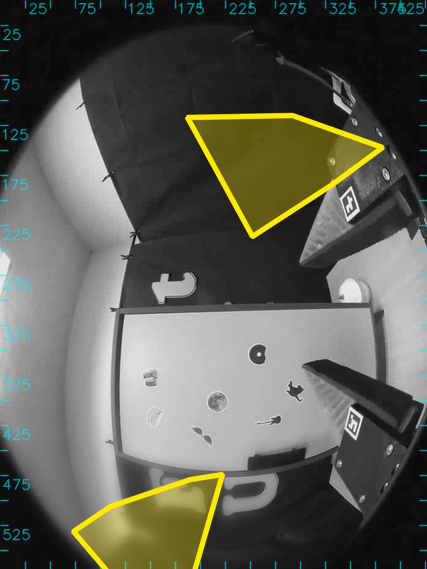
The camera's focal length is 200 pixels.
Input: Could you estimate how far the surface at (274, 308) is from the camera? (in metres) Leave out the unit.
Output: 0.430
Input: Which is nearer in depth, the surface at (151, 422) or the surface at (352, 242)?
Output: surface at (352, 242)
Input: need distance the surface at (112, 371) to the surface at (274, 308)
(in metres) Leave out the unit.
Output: 0.498
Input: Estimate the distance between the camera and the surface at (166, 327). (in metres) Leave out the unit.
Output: 0.440
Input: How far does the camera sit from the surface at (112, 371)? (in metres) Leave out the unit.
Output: 0.409
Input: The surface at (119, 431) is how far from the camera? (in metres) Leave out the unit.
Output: 0.335
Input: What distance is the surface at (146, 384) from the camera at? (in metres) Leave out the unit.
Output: 0.387
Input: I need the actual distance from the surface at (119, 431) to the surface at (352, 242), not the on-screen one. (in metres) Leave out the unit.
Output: 0.595
